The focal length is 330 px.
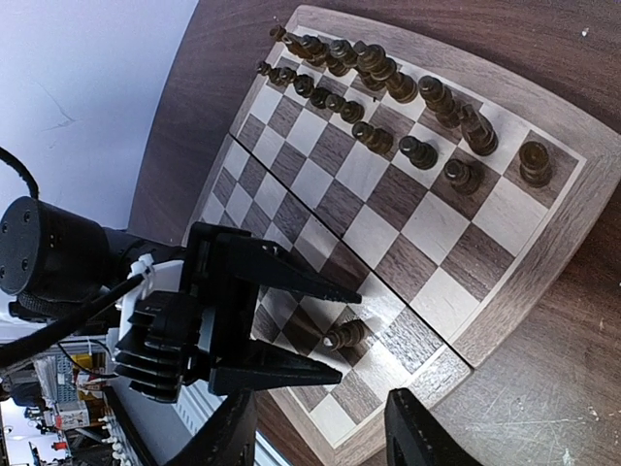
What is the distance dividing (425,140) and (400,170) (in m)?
0.024

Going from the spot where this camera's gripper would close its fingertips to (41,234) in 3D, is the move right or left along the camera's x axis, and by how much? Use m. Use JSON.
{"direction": "left", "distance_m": 0.141}

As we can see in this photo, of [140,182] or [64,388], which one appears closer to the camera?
[140,182]

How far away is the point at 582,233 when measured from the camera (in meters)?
0.121

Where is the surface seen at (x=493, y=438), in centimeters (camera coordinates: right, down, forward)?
(11.1, 13.0, 15.7)

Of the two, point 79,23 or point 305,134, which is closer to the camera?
point 305,134

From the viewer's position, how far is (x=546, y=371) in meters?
0.144

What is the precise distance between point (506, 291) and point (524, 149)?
0.233ft

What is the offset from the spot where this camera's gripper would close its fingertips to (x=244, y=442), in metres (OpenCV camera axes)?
(-0.022, 0.006, -0.012)

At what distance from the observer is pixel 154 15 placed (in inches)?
18.54

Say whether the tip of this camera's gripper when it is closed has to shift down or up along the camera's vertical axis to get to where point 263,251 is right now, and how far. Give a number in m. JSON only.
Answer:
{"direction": "up", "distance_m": 0.043}

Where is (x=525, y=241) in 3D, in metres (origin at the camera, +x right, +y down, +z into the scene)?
(0.104, 0.005, 0.140)

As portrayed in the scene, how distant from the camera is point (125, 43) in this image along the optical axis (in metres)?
0.463

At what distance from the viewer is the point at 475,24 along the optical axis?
17.9 centimetres

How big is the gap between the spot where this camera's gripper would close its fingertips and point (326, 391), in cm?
13.4

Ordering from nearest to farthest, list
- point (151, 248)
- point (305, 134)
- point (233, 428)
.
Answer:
point (233, 428) → point (151, 248) → point (305, 134)

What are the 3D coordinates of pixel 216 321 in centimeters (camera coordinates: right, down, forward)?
(-5.5, 5.1, 17.5)

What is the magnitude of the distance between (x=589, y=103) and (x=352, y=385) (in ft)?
0.755

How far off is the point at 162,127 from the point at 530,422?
586 millimetres

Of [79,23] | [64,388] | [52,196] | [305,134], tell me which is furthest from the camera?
[64,388]

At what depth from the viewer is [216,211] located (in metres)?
0.310

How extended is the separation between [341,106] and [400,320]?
0.134 m

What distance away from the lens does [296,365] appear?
0.196 metres

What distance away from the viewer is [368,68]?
0.509 ft

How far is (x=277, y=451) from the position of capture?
275mm

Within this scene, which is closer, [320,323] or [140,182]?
[320,323]

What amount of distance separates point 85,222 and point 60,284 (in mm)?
42
